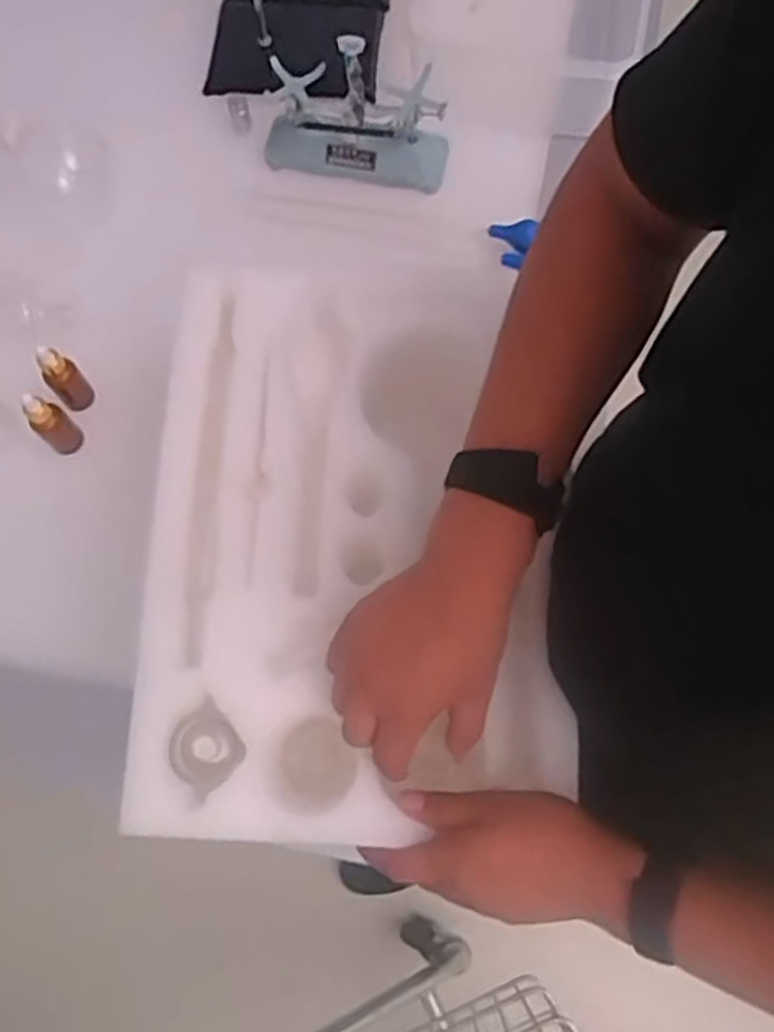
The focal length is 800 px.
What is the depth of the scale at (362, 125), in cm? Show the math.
Edge pixels: (264, 148), (449, 148)
Actual size: about 18.6 cm
Size in the image = 449 - 264 = 185 px
Depth = focal length * actual size / size in the image = 800 * 18.6 / 185 = 80.4 cm
